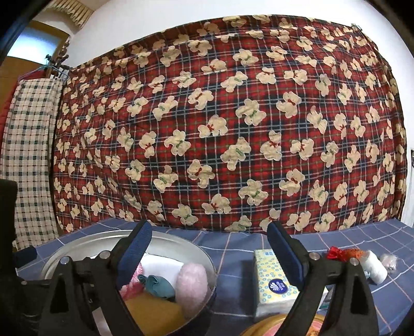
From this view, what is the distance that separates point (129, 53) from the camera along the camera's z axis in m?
0.449

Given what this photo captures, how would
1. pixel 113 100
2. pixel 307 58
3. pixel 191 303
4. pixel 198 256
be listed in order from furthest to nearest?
pixel 113 100 → pixel 307 58 → pixel 198 256 → pixel 191 303

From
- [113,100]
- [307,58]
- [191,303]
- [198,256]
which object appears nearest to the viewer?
[191,303]

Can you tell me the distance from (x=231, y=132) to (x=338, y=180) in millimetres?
358

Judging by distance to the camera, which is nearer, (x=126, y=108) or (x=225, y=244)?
(x=225, y=244)

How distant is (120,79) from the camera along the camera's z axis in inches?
18.51

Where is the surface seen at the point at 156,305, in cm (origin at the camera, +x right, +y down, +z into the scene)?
(-6.1, 14.7, 13.3)

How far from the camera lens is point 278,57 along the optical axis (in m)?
0.361

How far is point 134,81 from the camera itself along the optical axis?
1.514ft

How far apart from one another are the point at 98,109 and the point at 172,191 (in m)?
0.459

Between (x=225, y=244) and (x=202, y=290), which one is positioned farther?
(x=225, y=244)

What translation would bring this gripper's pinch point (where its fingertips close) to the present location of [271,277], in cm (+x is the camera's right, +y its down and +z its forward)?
(8.3, 9.7, 4.4)

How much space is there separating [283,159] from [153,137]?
0.371 metres

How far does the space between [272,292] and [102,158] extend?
607 mm

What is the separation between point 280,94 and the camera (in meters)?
0.353

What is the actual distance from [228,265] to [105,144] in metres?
0.549

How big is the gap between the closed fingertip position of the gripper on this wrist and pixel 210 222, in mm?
330

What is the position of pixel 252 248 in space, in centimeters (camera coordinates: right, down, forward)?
(10.4, 16.9, 34.7)

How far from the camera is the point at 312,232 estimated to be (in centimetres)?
40.0

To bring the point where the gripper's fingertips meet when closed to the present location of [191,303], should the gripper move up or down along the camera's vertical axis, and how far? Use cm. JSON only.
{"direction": "down", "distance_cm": 10.3}

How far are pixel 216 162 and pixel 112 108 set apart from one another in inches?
16.88

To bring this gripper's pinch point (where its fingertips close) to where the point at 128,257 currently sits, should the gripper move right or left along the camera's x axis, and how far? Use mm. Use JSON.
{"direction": "left", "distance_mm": 47}

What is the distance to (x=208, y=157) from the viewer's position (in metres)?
0.410

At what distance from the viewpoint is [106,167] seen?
0.484 metres

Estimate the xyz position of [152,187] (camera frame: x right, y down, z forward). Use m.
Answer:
(-0.169, 0.028, 0.454)

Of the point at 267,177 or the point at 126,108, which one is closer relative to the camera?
the point at 267,177

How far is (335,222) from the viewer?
377mm
